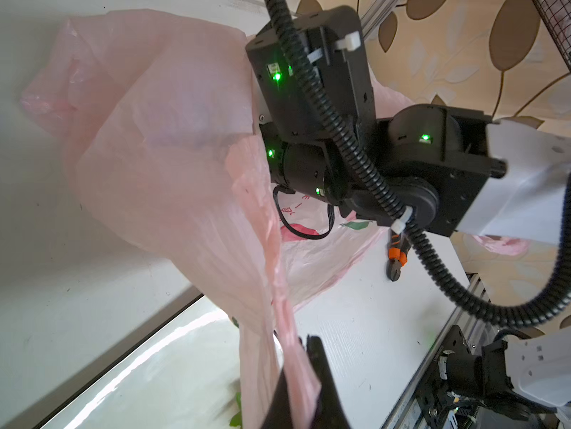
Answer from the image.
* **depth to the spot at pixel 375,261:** 0.425 m
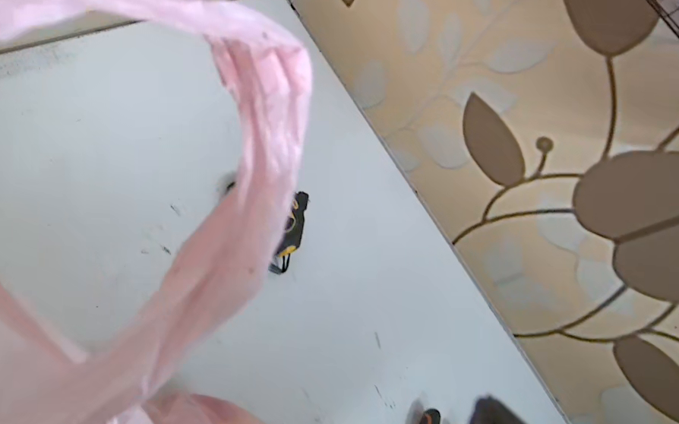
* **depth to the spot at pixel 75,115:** 0.411 m
